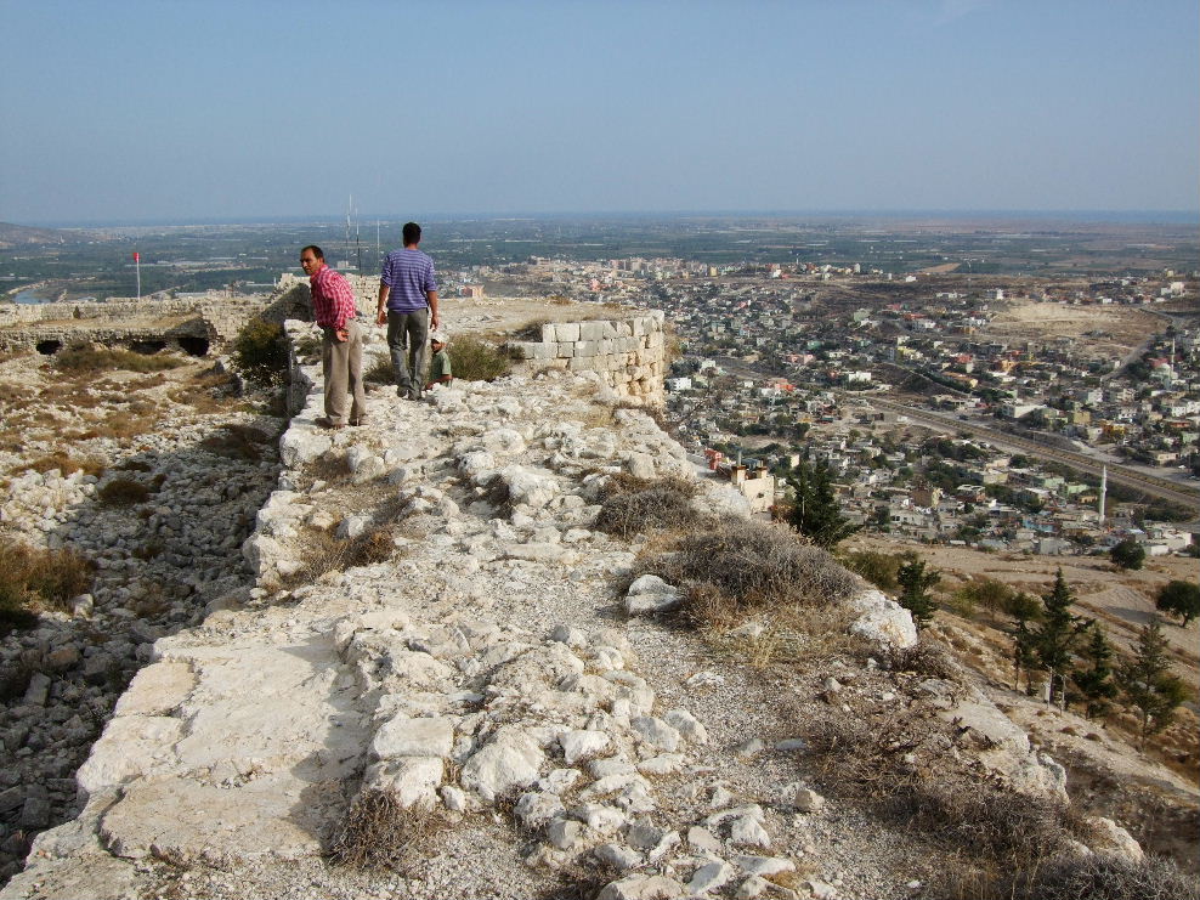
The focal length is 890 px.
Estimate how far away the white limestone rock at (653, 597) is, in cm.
413.7
